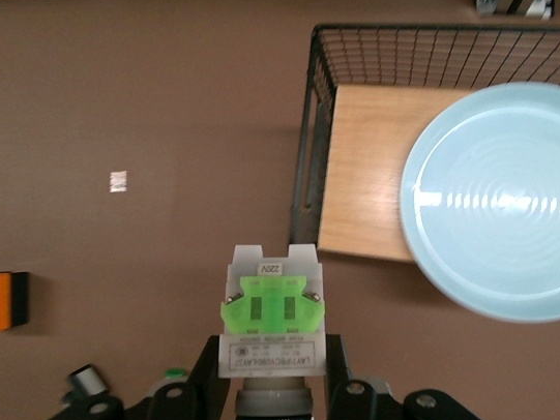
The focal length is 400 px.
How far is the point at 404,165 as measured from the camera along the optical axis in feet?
1.107

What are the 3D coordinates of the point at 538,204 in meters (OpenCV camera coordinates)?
(0.208, -0.005, 0.309)

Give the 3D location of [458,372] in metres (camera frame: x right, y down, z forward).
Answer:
(0.212, 0.194, 0.465)

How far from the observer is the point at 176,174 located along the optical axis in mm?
568

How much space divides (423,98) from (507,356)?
32.5 centimetres

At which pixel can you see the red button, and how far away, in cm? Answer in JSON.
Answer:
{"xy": [271, 315], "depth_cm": 14.1}

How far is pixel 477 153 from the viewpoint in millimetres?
321

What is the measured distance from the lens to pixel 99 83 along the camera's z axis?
1.990 ft

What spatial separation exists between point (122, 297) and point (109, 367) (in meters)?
0.100

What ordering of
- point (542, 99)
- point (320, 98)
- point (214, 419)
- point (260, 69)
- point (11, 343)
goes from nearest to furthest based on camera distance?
1. point (214, 419)
2. point (542, 99)
3. point (320, 98)
4. point (260, 69)
5. point (11, 343)

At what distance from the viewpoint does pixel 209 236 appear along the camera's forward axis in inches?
21.67

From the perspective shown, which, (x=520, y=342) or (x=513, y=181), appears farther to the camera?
(x=520, y=342)

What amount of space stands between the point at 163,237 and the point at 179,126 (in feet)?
0.515

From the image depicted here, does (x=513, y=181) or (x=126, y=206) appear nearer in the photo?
(x=513, y=181)

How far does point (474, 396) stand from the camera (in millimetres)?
459

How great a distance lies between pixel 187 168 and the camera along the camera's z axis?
0.564 m

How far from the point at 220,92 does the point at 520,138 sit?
38.4cm

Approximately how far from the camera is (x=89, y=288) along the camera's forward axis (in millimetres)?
589
